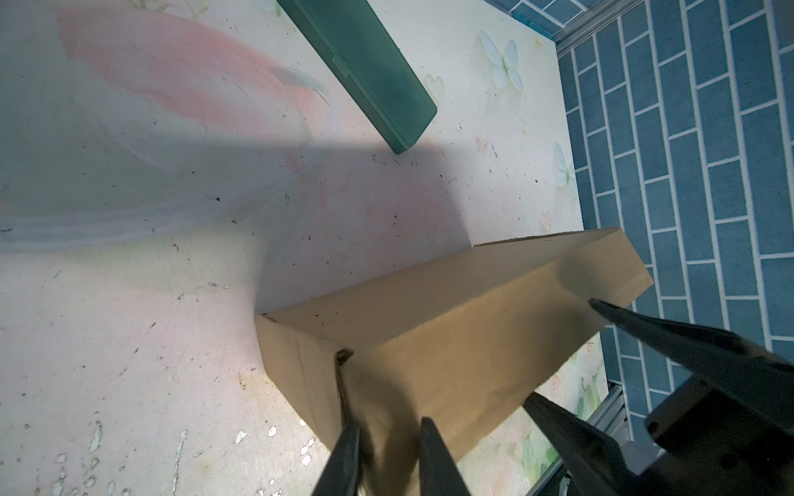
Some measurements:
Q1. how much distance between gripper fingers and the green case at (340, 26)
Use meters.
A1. 0.322 m

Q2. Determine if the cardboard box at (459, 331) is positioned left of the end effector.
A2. No

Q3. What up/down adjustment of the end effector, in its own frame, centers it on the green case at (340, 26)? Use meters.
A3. 0.164 m up

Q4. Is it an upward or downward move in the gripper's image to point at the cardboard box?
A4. Up

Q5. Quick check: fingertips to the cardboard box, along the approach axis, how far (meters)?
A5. 0.033 m

